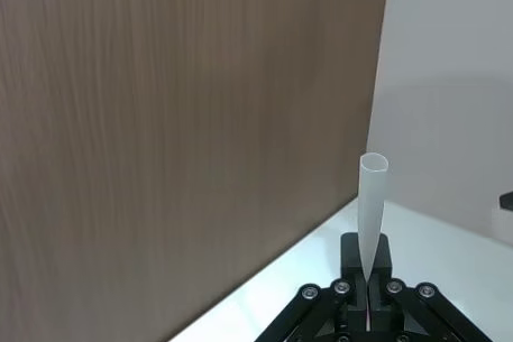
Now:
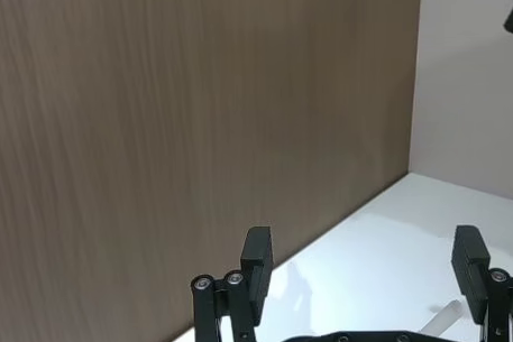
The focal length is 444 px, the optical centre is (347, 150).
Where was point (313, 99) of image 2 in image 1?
[269, 133]
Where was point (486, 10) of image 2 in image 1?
[444, 47]
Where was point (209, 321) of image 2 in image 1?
on the gripper
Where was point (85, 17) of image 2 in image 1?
[33, 80]
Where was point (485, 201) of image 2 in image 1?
[431, 226]
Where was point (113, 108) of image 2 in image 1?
[60, 165]
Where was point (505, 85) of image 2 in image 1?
[457, 120]
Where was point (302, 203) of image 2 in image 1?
[253, 232]
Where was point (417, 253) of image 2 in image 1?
hidden
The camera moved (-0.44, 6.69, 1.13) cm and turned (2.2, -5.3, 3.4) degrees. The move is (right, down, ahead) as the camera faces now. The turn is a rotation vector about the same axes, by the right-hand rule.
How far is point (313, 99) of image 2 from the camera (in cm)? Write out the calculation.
Same point in image 1: (269, 133)
Lens distortion: small
With the camera's turn undone = (269, 133) rotated by (-2.2, 5.3, -3.4) degrees = (310, 154)
Disparity in y = 154 − 99 = 55 px
Pixels from centre = 154 − 150 = 4 px
Depth = (focal length × move down − pixels from centre × move ahead) ÷ disparity = (444 × 6.69 − 4 × 1.13) ÷ 55 = (2970.36 − 4.52) ÷ 55 = 2965.84 ÷ 55 = 53.9 cm
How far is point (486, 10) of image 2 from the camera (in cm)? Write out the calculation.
Same point in image 1: (444, 47)
Lens distortion: small
With the camera's turn undone = (444, 47) rotated by (-2.2, 5.3, -3.4) degrees = (481, 56)
Disparity in y = 56 − 10 = 46 px
Pixels from centre = 56 − 150 = -94 px
Depth = (focal length × move down − pixels from centre × move ahead) ÷ disparity = (444 × 6.69 − (-94) × 1.13) ÷ 46 = (2970.36 − (-106.22)) ÷ 46 = 3076.58 ÷ 46 = 66.9 cm
